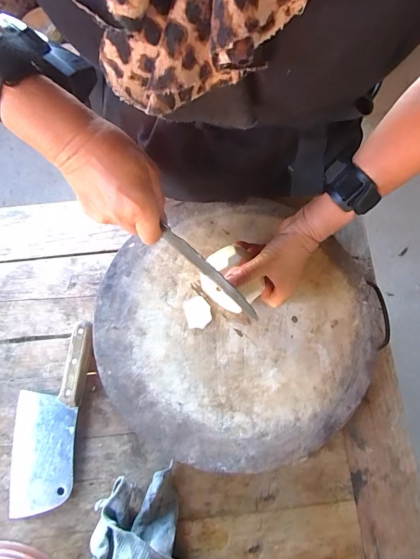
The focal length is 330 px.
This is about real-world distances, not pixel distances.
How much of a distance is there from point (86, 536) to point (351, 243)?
1.676 ft

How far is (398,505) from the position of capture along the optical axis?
1.333 ft

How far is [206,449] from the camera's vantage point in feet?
1.245

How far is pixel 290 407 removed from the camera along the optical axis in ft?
1.296

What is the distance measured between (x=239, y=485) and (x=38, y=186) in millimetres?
1253

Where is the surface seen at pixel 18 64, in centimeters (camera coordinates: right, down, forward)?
(-13.3, -15.0, 23.0)

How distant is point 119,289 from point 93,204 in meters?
0.163

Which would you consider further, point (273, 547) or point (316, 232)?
point (273, 547)

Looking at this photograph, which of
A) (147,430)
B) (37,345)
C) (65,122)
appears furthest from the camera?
(37,345)

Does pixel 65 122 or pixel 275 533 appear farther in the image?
pixel 275 533

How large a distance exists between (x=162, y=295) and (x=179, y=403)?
0.132 m

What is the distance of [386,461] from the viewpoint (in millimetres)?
421

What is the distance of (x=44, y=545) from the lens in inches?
15.25

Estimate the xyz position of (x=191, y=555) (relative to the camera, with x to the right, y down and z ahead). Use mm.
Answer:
(-22, 323, 386)

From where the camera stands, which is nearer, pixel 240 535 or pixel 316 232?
pixel 316 232

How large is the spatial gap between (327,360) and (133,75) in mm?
364

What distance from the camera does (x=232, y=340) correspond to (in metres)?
0.414

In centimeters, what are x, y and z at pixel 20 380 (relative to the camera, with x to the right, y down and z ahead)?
(-24.9, 13.3, 43.3)

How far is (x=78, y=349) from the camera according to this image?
42.0 cm

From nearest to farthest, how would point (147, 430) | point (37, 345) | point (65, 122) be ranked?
point (65, 122)
point (147, 430)
point (37, 345)

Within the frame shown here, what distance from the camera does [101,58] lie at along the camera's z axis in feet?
0.591

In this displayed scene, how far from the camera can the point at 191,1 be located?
143 mm

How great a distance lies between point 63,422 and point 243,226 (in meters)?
0.341
